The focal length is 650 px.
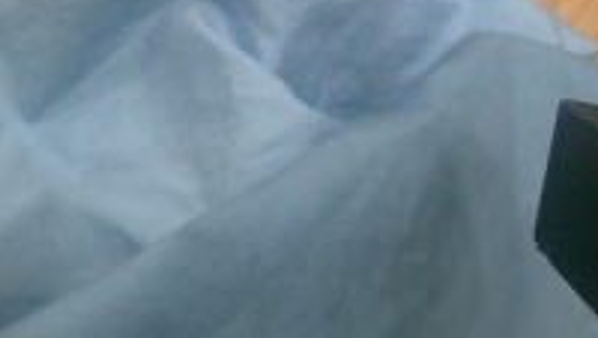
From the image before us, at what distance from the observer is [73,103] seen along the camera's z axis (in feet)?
0.548

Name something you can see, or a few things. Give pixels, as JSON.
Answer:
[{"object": "cloth", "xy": [240, 130]}]

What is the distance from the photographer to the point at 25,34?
0.157 metres

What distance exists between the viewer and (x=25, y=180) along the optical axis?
0.158m

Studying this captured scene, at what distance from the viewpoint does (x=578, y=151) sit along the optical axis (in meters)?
0.090

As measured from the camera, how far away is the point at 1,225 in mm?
152

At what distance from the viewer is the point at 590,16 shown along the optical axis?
0.729ft

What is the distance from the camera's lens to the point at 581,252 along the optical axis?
3.59 inches
